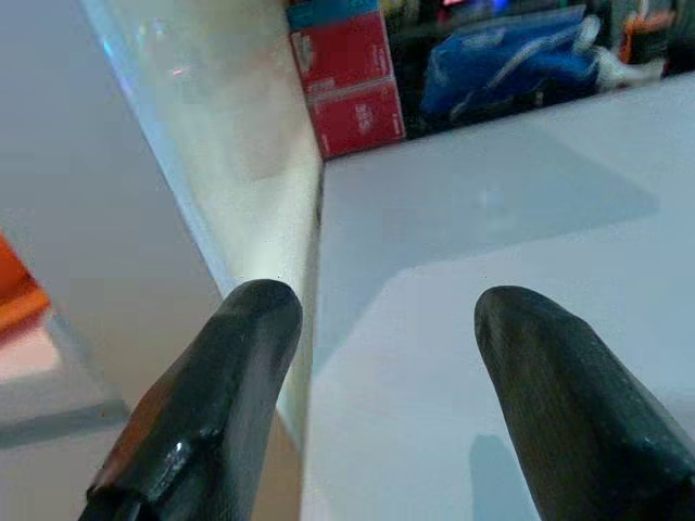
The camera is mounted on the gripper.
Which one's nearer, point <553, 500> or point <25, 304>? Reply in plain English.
Should be point <553, 500>.
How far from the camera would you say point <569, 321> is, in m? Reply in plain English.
I'd say 0.08 m.
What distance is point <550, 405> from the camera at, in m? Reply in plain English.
It's 0.07 m away.
